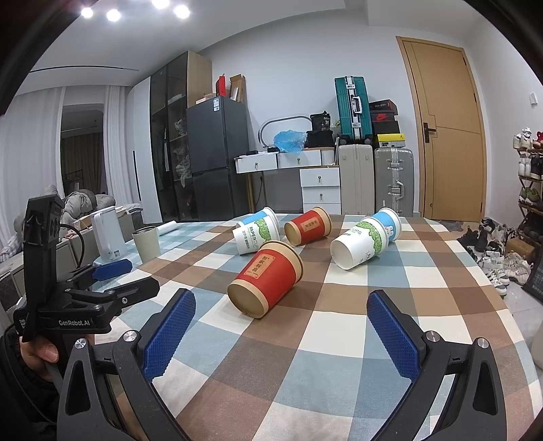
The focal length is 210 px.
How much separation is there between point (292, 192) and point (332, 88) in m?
1.669

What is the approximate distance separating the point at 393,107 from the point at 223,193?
247.5 cm

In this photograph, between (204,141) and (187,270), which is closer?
(187,270)

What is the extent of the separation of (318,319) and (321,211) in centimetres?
30.4

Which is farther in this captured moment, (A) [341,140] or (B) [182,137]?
(B) [182,137]

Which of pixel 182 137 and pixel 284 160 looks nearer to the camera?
pixel 284 160

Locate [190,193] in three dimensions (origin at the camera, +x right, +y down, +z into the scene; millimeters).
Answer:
(-1559, -712, 3315)

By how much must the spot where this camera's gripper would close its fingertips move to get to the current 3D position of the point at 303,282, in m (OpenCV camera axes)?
(0.037, 0.041, 0.205)

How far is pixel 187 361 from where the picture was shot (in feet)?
0.598

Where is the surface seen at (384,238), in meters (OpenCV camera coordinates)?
(0.190, 0.008, 0.350)

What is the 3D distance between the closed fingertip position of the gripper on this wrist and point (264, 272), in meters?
0.131

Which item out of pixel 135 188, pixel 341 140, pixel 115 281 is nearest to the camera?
pixel 115 281

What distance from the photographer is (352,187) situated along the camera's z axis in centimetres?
200.9

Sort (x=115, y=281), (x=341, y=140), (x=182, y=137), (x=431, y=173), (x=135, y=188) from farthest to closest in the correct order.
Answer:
(x=135, y=188) > (x=182, y=137) > (x=431, y=173) > (x=341, y=140) > (x=115, y=281)

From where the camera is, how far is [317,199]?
7.265 feet

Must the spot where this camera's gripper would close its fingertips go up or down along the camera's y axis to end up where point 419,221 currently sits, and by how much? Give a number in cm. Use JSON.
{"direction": "up", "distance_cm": 7.9}

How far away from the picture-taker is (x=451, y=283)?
0.255 metres

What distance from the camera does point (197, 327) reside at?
0.238m

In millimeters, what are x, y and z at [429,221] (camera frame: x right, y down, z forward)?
(509, -43, 578)

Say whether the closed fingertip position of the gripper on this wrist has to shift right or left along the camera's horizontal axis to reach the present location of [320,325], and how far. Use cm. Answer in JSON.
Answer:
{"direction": "right", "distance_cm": 4.8}

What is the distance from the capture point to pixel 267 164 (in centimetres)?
233.4

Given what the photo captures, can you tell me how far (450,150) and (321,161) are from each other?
85.06 inches

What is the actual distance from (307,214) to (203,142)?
2717 mm

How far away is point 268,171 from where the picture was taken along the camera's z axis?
3034mm

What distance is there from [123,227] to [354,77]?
2494 millimetres

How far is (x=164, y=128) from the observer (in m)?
3.117

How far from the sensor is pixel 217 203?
9.376 feet
